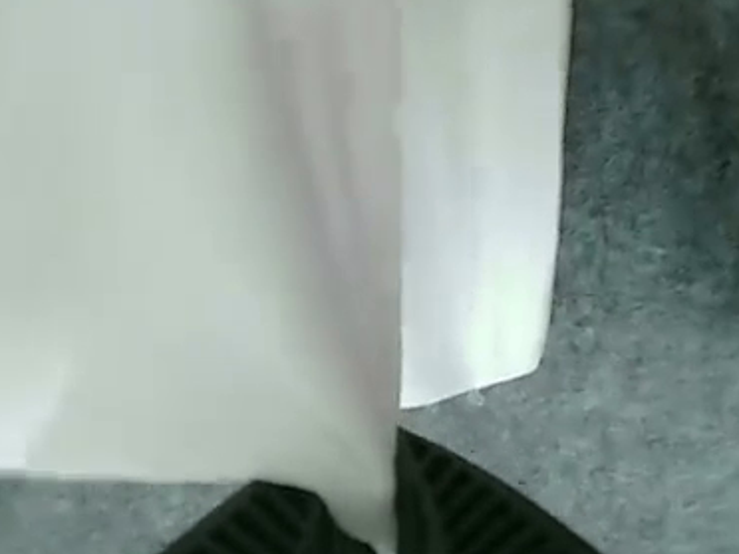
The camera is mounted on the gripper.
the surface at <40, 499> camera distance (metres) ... 0.20
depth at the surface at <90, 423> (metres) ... 0.19
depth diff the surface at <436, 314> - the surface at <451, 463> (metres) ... 0.05
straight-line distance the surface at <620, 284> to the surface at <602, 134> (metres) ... 0.03
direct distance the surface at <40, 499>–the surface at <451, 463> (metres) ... 0.11
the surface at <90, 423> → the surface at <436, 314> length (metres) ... 0.07
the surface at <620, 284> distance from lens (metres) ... 0.17
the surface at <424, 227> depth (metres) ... 0.17
